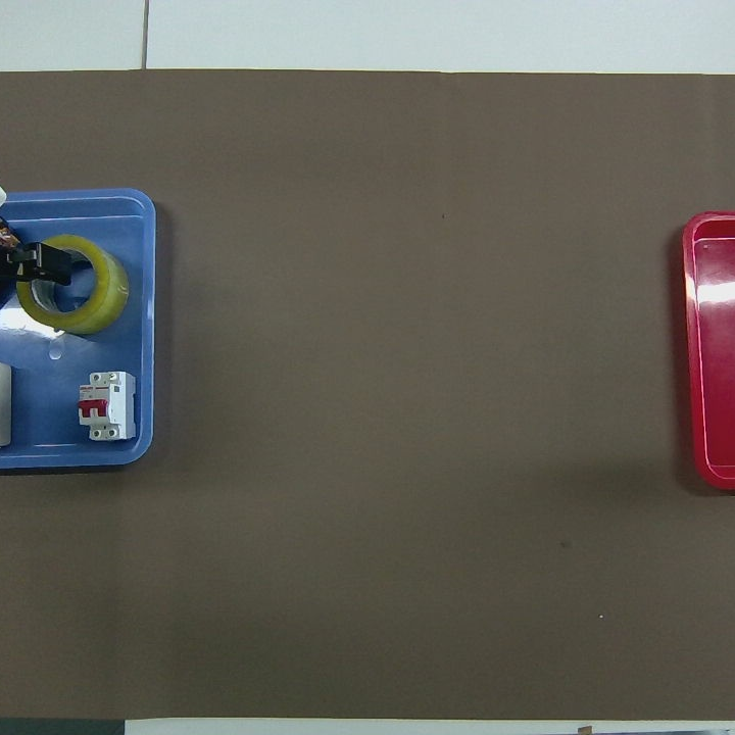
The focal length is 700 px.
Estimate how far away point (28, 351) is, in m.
0.852
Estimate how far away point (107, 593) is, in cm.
81.6
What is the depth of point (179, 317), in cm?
86.6
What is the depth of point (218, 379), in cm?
85.3
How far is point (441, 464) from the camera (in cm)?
84.3
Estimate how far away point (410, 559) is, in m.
0.835
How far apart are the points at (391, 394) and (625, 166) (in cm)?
41.2
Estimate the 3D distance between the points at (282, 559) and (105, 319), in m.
0.357
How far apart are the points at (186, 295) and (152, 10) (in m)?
0.385
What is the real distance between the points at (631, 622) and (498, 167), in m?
0.575
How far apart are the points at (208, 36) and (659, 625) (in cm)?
92.5
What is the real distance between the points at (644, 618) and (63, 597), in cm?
68.0
